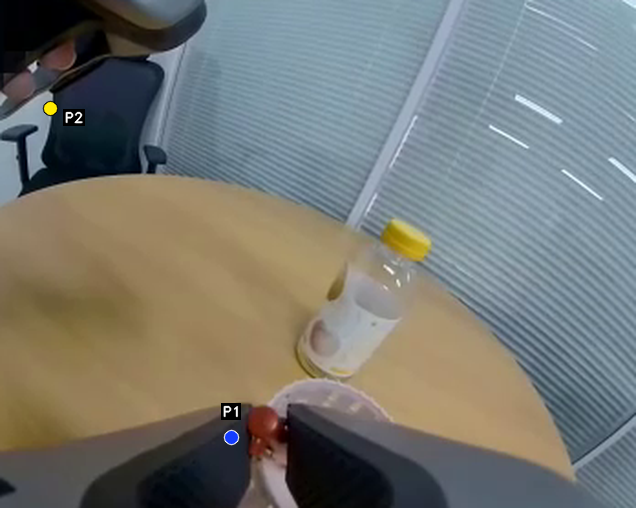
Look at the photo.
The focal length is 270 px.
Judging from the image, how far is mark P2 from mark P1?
159.3 centimetres

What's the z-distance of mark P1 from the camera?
8.1 centimetres

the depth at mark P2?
83.1 centimetres

